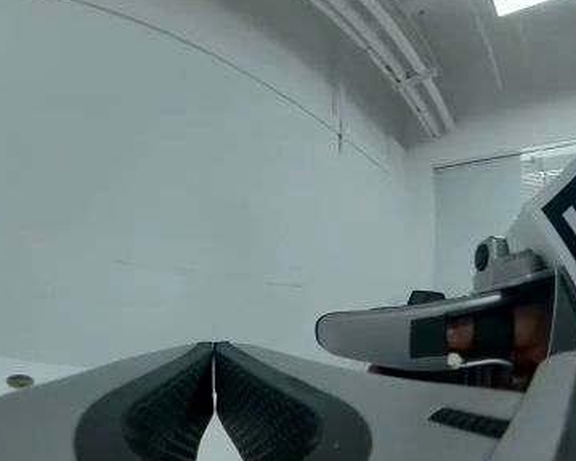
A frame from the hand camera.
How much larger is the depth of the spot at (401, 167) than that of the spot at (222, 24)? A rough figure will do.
Approx. 57 in
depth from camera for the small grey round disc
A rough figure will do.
Approx. 11 in
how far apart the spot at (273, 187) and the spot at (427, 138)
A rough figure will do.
Approx. 86 in
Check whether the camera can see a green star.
No
